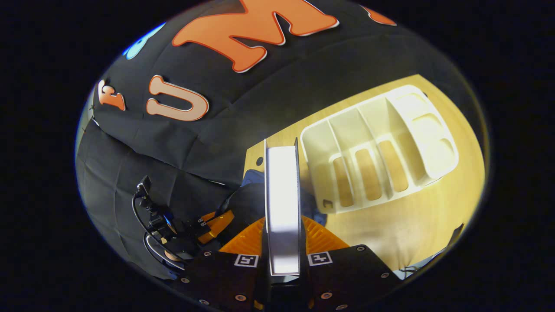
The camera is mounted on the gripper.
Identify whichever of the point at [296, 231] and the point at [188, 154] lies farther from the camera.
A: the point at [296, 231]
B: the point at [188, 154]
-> B
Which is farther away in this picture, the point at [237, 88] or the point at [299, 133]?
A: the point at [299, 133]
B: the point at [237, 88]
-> A
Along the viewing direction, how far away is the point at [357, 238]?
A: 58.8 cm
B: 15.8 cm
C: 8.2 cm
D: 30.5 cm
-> D
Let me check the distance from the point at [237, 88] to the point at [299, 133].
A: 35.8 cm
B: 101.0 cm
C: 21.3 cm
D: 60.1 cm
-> A
